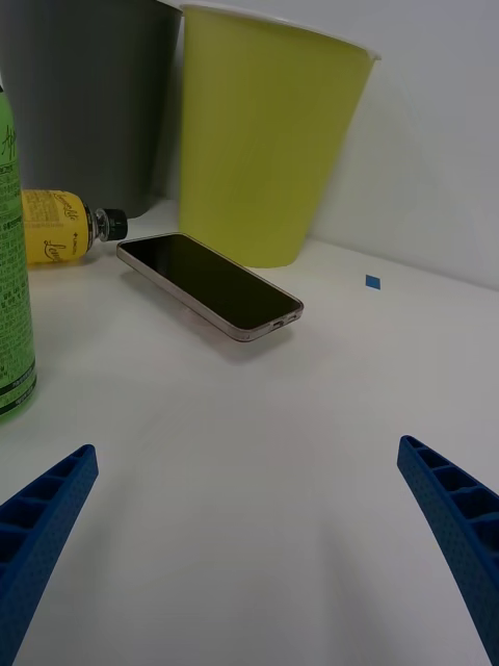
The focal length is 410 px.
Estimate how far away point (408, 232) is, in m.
0.582
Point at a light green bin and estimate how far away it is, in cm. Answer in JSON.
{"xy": [271, 136], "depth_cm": 39.0}
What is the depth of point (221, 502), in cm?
21.2
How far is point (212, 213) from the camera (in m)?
0.447
